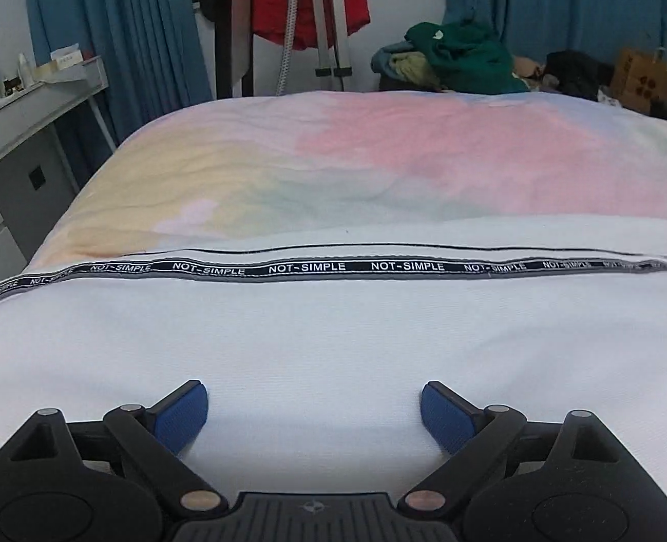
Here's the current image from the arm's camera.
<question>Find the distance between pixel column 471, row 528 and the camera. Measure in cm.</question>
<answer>5.1 centimeters</answer>
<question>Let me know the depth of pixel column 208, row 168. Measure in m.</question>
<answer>0.385 meters</answer>
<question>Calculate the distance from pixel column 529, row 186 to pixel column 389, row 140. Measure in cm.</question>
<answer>16.5 centimeters</answer>
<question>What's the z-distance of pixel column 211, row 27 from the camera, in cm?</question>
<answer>149.0 centimeters</answer>
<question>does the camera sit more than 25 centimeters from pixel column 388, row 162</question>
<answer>Yes</answer>
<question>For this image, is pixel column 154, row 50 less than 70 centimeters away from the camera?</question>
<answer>No</answer>
